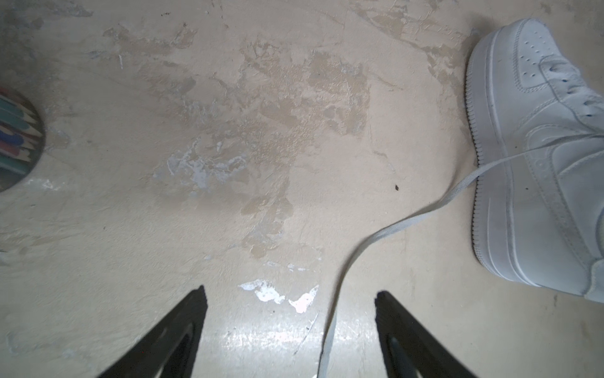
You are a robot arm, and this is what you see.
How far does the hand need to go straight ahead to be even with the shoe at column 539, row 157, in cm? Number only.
12.5
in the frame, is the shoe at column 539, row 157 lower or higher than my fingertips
higher
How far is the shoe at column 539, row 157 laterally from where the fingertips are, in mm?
240 to the right
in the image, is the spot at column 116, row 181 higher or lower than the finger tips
higher
